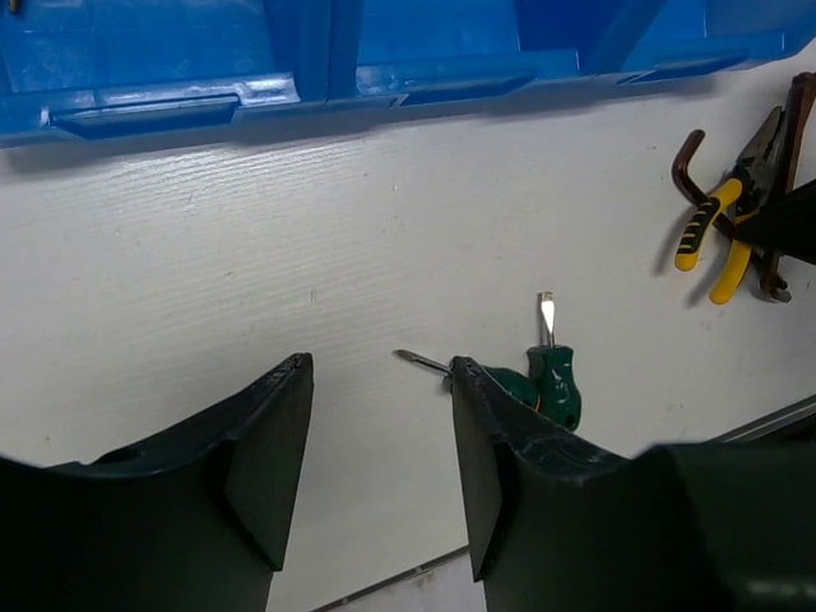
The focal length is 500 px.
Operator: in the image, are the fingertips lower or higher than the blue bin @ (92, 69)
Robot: Lower.
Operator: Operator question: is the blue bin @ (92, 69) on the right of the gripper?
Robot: No.
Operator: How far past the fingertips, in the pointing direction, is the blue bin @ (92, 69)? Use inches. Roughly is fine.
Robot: 6 in.
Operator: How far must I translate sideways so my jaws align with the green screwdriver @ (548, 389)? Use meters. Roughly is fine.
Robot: 0.10 m to the right.
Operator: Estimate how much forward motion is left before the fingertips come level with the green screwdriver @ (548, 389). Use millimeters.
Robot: 88 mm.
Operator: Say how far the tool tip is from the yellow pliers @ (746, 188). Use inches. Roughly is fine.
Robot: 14 in.
